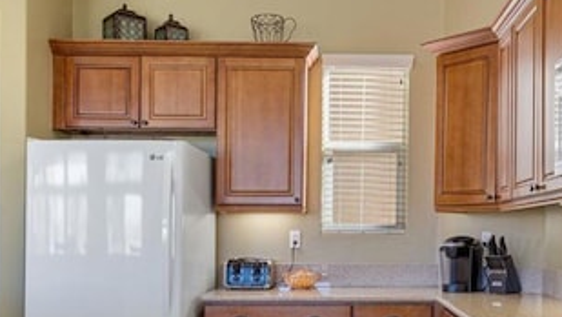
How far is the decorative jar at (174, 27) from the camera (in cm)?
402.0
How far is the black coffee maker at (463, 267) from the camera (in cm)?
387.5
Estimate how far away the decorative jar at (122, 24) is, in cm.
395.7
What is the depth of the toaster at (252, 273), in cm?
401.6
